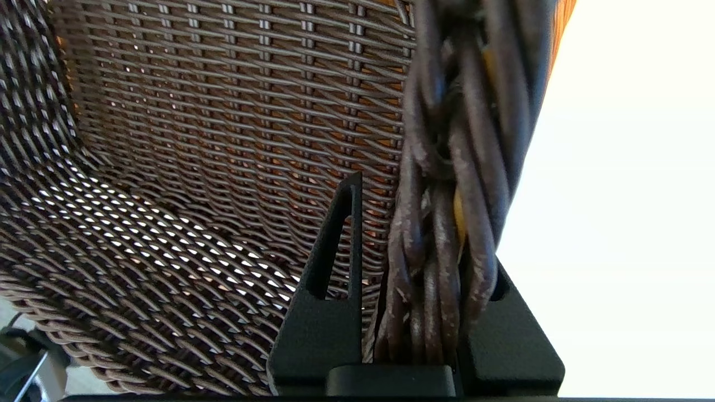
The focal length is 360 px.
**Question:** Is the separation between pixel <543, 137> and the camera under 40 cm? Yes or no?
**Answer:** yes

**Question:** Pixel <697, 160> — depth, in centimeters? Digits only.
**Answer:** 22.5

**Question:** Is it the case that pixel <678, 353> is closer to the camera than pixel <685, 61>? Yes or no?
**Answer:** no

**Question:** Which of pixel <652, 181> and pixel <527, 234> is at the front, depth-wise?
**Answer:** pixel <652, 181>

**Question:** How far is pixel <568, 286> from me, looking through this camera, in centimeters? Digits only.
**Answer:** 28.2

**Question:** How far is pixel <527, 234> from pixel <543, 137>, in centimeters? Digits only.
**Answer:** 7.7

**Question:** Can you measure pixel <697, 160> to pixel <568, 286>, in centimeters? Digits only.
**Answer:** 11.9

